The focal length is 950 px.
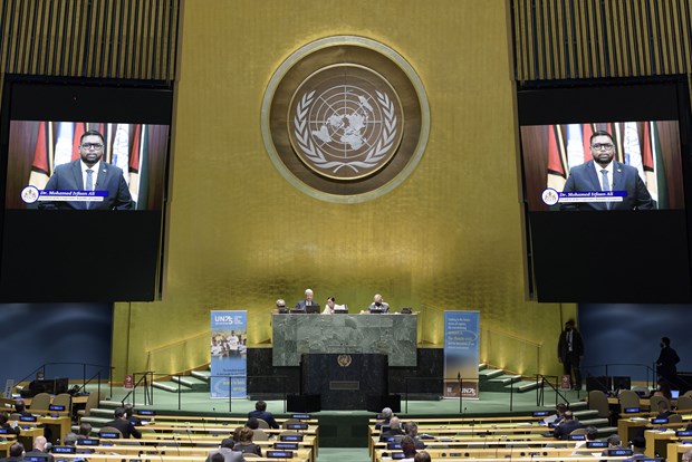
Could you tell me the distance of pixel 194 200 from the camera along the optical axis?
1939cm

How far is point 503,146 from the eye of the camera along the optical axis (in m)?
19.4

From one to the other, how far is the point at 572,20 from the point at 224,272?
27.8 ft

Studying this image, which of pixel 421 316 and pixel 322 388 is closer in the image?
pixel 322 388

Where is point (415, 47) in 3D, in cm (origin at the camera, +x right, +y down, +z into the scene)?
(144, -380, 1964)

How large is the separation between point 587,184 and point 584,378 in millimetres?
4421

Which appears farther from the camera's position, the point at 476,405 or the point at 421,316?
the point at 421,316

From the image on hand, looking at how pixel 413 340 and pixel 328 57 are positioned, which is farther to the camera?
pixel 328 57

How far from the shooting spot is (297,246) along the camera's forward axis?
64.1 ft

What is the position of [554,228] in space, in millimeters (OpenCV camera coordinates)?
(3818, -51, 17422)

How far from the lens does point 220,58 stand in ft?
64.2

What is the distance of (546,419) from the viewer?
1359 cm

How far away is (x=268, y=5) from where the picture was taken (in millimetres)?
19625

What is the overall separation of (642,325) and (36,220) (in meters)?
12.2

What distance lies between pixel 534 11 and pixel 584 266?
507 centimetres

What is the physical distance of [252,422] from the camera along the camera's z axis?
35.5ft

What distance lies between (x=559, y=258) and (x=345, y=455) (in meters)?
5.91

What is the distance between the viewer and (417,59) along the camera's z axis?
19.7 m

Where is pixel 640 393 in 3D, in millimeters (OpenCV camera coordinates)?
(4901, 2706, 15828)

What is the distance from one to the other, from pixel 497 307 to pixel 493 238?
1.41 meters

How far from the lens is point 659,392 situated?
48.5ft
